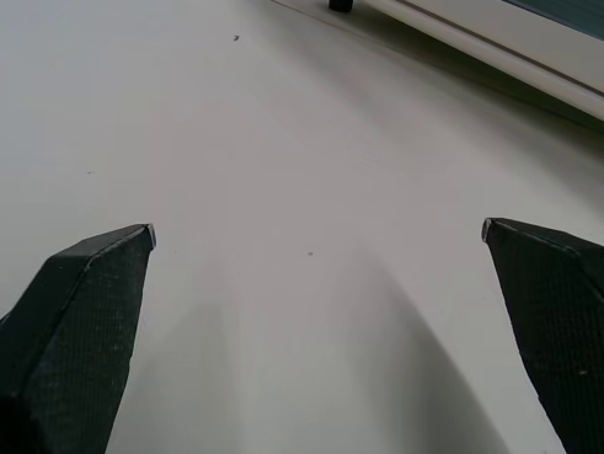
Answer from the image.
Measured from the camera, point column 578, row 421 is 2.8 in away.
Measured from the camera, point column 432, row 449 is 4.2 in away.
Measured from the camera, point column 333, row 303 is 5.5 in away.
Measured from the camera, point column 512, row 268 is 3.7 in away.
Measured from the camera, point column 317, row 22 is 12.6 in away.
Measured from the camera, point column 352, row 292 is 5.6 in away.
